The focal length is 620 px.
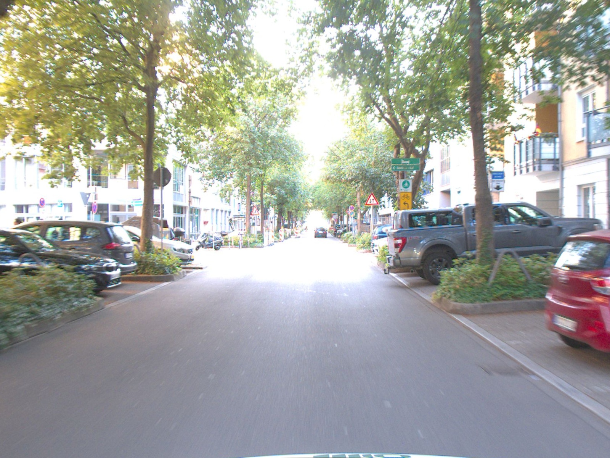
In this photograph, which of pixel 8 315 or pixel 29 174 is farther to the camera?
pixel 29 174

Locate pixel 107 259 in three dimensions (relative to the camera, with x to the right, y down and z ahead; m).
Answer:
(-4.48, 0.65, 14.19)

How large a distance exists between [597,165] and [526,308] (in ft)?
36.3

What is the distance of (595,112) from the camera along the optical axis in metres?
18.1

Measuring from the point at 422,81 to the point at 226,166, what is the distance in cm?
3124

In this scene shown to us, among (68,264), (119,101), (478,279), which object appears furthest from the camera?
(119,101)

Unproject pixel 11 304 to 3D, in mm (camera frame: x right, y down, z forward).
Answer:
(-4529, 1106, 9694)

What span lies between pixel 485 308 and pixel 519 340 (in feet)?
8.32

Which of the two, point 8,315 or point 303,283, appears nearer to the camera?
point 8,315

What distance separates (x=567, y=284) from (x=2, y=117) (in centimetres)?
1504

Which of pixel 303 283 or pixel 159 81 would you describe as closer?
pixel 303 283

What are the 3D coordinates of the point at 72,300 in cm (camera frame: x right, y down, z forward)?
(-413, 121, 1111)

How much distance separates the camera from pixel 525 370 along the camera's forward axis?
667cm

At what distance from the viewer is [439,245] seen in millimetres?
16227

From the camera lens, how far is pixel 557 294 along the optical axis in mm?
7538

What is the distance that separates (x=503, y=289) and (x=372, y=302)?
266cm

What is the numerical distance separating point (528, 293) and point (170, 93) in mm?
11962

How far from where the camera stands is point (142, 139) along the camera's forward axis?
21.1 meters

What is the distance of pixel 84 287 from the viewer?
463 inches

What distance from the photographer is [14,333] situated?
8515mm

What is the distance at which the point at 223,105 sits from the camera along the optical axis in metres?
23.4

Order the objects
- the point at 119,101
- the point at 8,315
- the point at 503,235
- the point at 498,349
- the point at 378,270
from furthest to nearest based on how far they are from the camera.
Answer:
1. the point at 378,270
2. the point at 119,101
3. the point at 503,235
4. the point at 8,315
5. the point at 498,349

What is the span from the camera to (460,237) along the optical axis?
15872 mm
